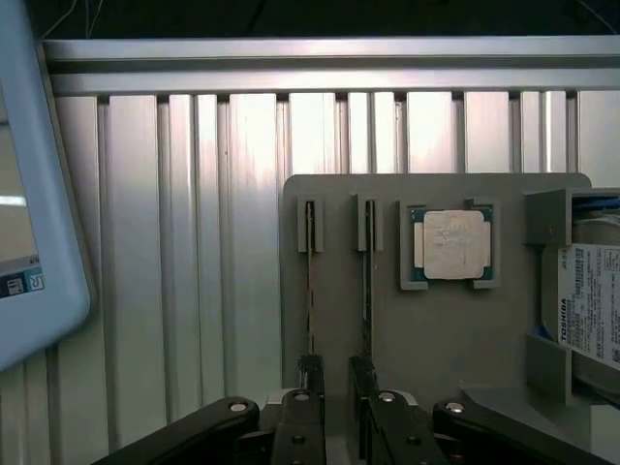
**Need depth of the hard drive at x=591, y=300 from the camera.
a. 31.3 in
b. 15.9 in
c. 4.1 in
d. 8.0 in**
d

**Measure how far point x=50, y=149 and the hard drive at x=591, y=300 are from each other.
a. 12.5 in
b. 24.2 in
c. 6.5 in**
a

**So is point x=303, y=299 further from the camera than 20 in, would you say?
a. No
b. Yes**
a

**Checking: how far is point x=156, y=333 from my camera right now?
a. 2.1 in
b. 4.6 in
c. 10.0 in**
c

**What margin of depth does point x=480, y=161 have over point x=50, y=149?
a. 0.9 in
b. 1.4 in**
b

